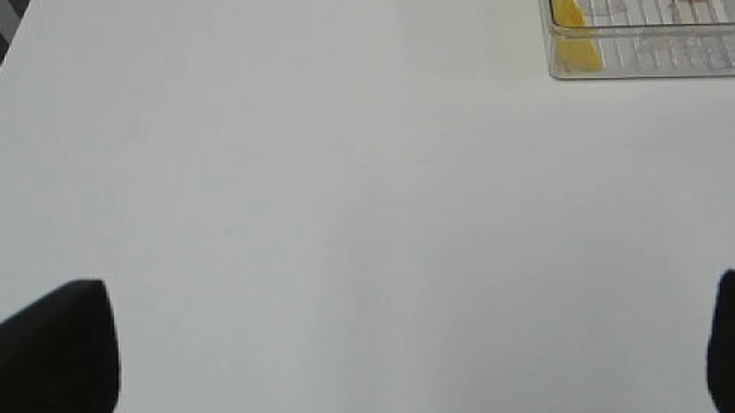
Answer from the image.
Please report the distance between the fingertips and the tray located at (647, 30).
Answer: 33.4 centimeters
